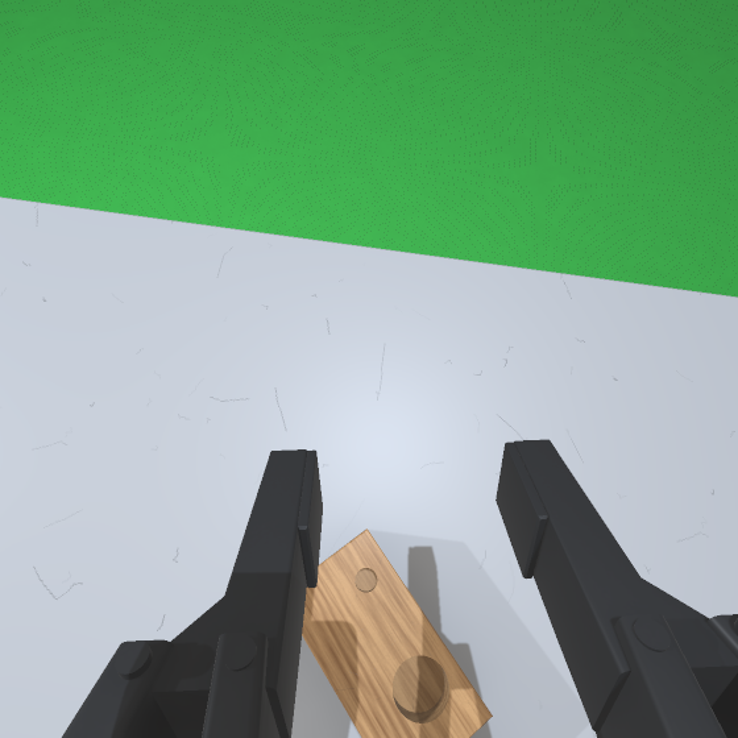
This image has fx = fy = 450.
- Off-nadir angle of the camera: 20 deg
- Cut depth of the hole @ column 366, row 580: 0.5 centimeters
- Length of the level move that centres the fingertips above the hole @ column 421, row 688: 7.3 centimeters
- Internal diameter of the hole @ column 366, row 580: 1.0 centimeters
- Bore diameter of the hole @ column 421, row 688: 2.3 centimeters
